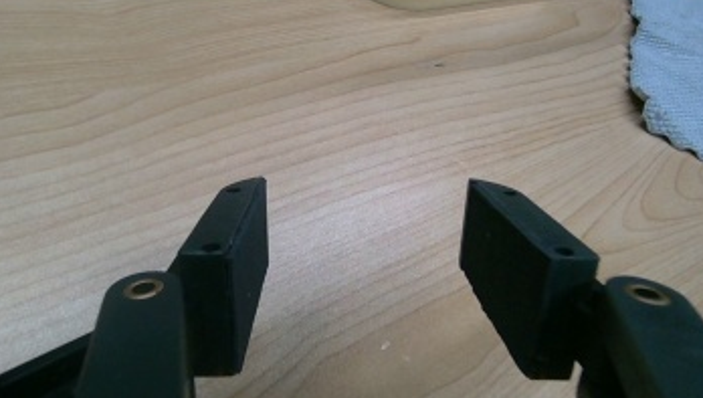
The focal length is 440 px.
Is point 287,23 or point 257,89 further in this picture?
point 287,23

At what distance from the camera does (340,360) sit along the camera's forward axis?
0.408 feet

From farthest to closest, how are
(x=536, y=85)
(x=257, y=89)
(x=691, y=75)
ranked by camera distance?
(x=691, y=75) → (x=536, y=85) → (x=257, y=89)

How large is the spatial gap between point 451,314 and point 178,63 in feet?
0.47

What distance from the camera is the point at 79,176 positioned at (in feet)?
0.44

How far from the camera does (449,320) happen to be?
0.461 ft

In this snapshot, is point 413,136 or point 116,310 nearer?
point 116,310

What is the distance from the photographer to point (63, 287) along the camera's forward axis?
0.378ft

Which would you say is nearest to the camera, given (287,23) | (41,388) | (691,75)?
(41,388)

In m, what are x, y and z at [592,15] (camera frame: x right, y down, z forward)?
(0.160, -0.123, 0.298)

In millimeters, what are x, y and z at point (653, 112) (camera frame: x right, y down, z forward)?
(160, -46, 241)

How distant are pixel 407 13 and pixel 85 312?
0.692 ft

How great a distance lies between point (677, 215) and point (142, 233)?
0.22 meters

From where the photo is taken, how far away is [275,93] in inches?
7.04

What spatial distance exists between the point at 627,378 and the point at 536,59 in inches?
8.83

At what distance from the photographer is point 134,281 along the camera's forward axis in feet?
0.22

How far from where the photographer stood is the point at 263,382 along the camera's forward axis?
4.56 inches

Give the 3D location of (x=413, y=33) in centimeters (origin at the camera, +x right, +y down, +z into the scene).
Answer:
(3.2, -8.7, 23.1)

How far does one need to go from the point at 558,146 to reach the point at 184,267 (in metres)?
0.18

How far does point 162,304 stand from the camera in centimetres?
6.1

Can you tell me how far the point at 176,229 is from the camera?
0.13 metres

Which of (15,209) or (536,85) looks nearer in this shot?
(15,209)

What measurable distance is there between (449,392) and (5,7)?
22.1cm
